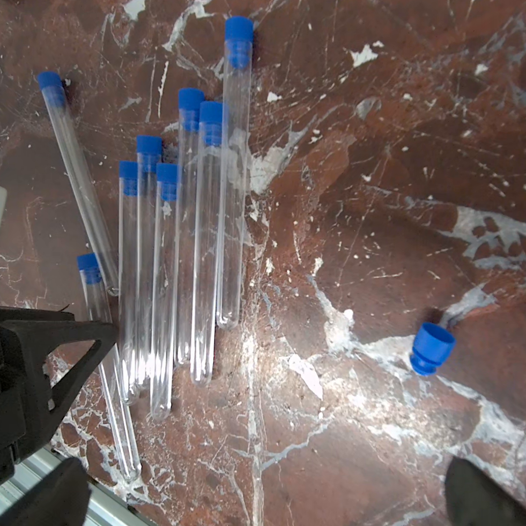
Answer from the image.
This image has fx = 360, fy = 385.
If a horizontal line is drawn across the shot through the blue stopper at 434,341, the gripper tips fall below it.
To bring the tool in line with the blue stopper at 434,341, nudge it right.
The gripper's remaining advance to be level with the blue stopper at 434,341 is 2.7 inches.
